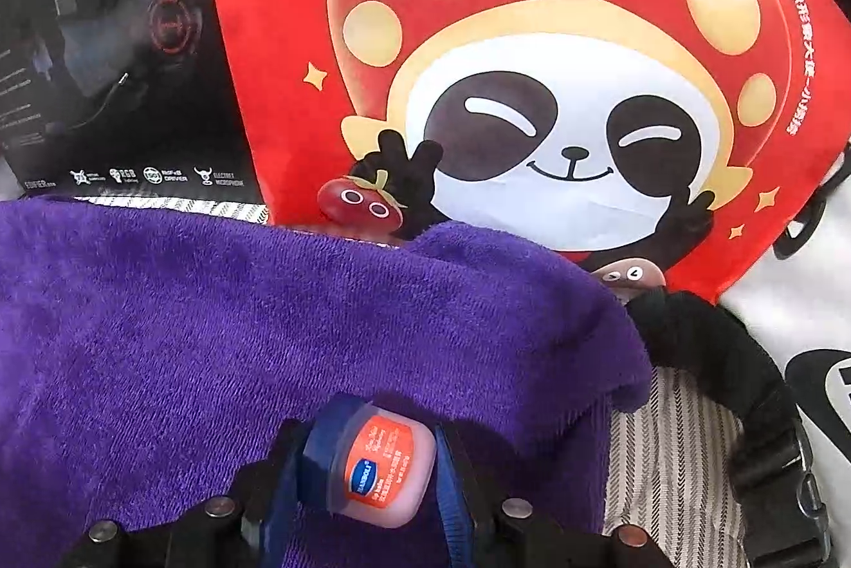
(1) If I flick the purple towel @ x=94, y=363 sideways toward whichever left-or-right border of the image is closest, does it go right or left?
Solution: left
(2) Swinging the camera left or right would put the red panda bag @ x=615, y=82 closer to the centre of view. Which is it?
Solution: right
